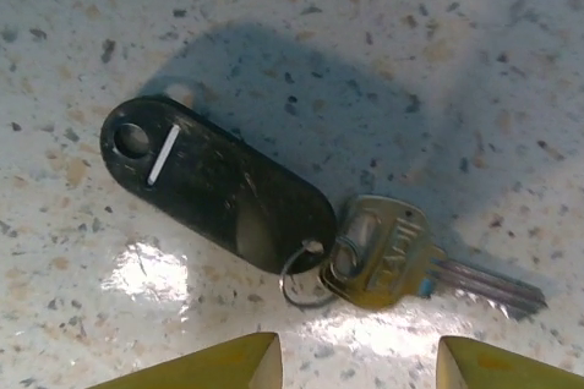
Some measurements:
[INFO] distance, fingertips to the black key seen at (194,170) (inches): 2
